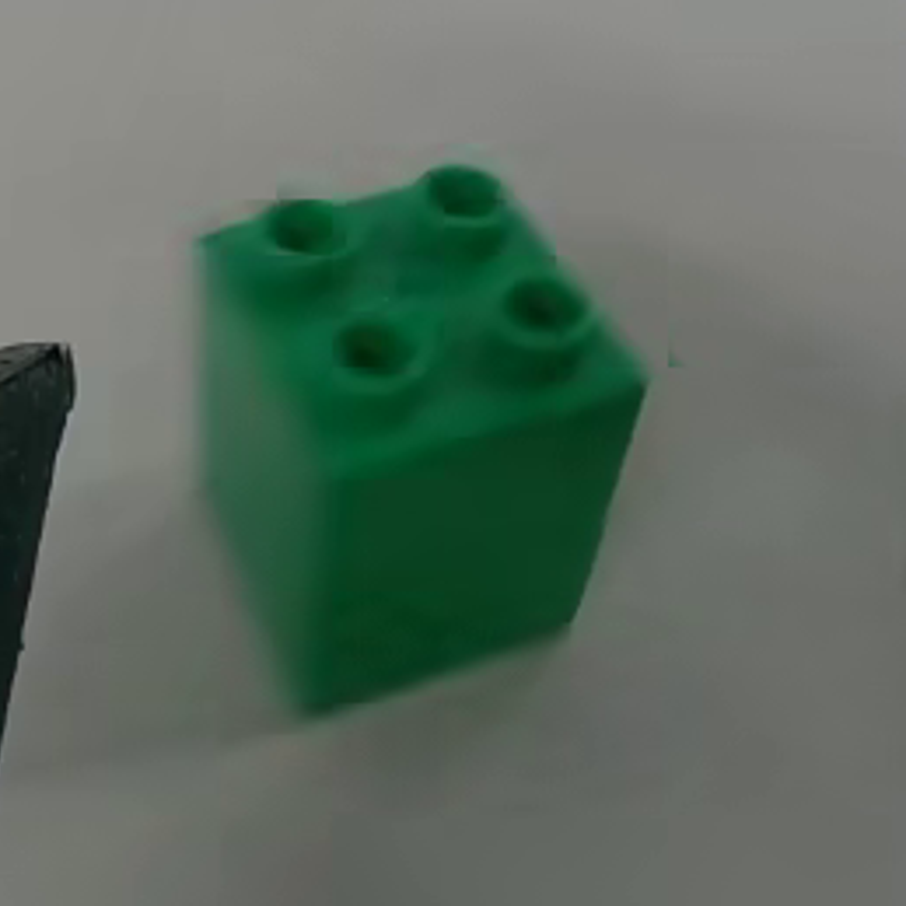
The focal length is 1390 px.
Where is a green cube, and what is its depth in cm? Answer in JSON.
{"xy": [425, 397], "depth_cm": 11.4}
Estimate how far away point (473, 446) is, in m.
0.113
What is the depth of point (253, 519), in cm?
12.8
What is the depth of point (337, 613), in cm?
11.9
